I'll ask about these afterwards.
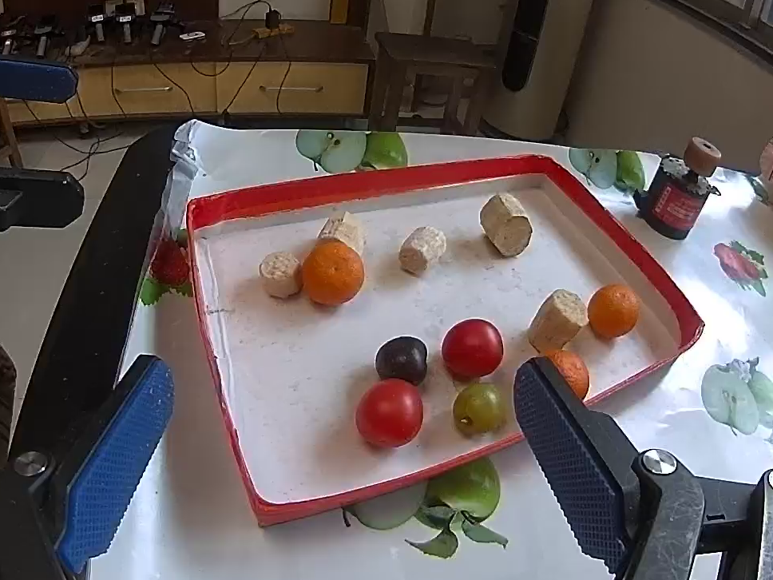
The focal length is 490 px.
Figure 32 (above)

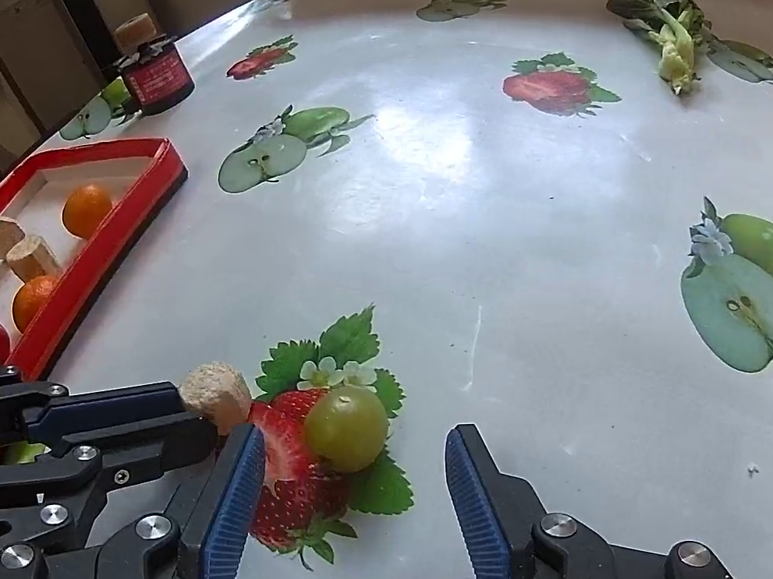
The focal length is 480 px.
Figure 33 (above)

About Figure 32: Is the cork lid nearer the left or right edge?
Right.
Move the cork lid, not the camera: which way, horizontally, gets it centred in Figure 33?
Right.
